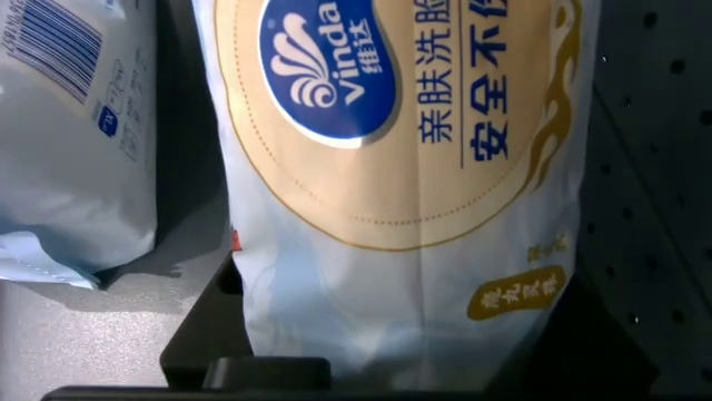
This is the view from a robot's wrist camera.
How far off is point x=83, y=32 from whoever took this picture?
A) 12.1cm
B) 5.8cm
A)
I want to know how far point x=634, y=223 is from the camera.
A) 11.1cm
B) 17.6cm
B)
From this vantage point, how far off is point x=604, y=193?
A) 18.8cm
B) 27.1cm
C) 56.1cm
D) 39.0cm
A)
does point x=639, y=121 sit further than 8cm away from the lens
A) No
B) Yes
B)
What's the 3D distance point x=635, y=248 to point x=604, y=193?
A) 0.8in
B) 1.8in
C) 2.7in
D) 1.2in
D)
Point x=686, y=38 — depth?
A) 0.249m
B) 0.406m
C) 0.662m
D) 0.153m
D)
